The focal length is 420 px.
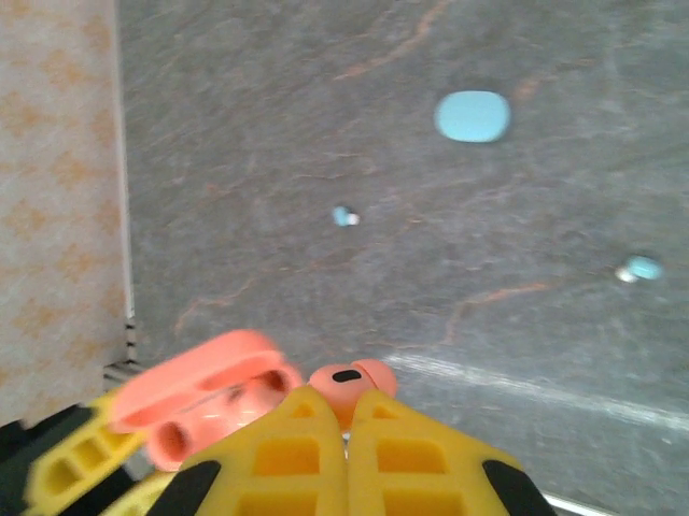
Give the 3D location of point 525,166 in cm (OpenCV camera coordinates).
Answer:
(15.2, -7.6, 35.9)

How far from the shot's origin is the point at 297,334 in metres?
0.50

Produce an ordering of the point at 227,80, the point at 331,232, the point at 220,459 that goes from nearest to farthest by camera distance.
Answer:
the point at 220,459
the point at 331,232
the point at 227,80

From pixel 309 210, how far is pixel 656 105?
0.32 m

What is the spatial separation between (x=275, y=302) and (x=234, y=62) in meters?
0.29

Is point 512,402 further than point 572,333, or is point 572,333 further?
point 512,402

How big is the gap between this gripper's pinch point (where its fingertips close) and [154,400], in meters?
0.07

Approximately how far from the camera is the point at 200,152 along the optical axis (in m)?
0.54

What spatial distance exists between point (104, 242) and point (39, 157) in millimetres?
157

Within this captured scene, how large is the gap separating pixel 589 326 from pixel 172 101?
54.7 cm

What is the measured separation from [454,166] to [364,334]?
198mm

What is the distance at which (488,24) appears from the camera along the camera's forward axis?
36.0cm

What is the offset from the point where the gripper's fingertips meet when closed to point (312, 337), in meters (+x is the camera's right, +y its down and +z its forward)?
(-0.042, 0.060, 0.394)

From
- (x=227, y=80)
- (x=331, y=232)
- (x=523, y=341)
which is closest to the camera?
(x=523, y=341)

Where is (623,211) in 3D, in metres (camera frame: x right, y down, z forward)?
(0.217, -0.034, 0.329)

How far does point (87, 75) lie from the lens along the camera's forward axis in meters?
0.64

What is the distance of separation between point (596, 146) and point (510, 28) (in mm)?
123

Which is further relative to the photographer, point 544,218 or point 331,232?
point 331,232

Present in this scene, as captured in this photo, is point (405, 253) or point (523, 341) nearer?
point (523, 341)

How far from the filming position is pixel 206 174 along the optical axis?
1.765ft

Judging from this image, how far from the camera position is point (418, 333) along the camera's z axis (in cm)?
42.5

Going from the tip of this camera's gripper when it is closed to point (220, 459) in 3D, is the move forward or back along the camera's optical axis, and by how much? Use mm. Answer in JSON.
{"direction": "back", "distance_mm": 30}

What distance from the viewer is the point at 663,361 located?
1.076ft

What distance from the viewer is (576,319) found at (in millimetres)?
354

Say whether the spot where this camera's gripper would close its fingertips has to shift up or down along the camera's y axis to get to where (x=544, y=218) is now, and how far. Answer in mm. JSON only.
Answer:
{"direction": "up", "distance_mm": 66}

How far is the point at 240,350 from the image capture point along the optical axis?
137 mm

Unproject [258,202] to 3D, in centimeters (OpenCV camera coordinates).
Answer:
(-10.7, -6.2, 50.2)
